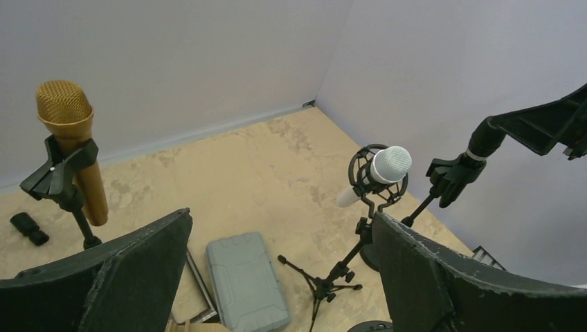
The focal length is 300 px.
If the gold microphone seen at (66, 113) is dragged toward the white microphone seen at (390, 162), which side of the gold microphone seen at (66, 113) trails, right or left?
[A] left
[B] right

A

Is the gold microphone seen at (66, 113)'s center x pixel coordinate less than the white microphone seen at (390, 162)'s?
[A] no
[B] yes

B

